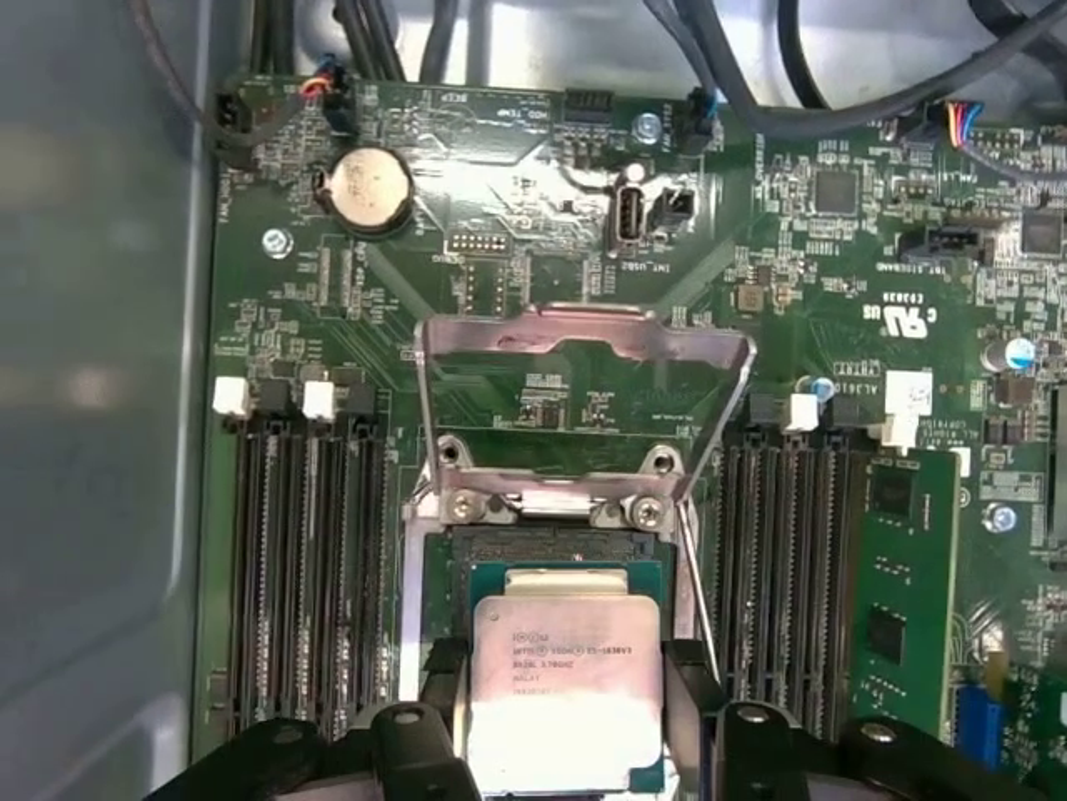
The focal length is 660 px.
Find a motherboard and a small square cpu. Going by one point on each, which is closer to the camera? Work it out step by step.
Motherboard: pixel (494, 287), depth ≈ 17.2 cm
Small square cpu: pixel (564, 666), depth ≈ 15.0 cm
Depths: 15.0 < 17.2
Closer: small square cpu
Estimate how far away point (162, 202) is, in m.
0.149
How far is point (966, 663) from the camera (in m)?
0.177
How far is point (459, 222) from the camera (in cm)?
17.2
